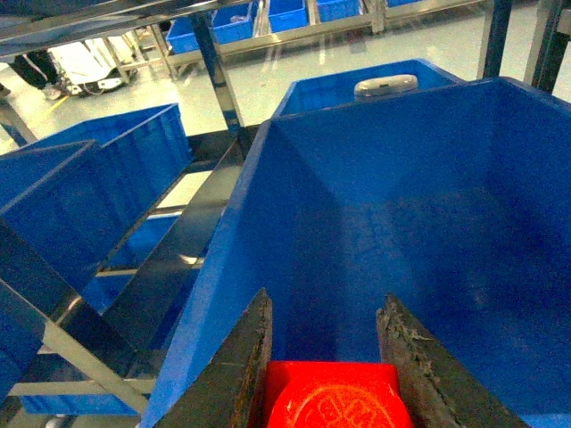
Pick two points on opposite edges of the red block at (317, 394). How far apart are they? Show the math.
Actual size ≈ 2.9 cm
Edges: (266, 394), (399, 394)
Size in pixels = 399 − 266 = 133 px
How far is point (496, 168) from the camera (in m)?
0.53
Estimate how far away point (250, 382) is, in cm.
6.7
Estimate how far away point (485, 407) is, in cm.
6.1
